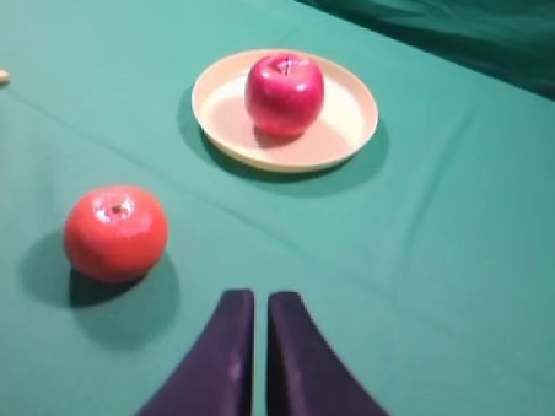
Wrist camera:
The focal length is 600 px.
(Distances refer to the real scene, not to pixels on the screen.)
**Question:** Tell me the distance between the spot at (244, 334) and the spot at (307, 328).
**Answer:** 0.4 inches

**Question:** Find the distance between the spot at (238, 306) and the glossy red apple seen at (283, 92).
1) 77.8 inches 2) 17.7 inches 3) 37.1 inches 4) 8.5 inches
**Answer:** 2)

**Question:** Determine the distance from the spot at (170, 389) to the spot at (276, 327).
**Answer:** 0.9 inches

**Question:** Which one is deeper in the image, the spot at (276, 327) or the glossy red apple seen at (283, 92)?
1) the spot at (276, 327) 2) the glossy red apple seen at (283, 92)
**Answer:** 2)

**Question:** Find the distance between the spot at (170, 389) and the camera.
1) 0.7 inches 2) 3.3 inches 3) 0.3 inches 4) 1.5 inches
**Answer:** 2)

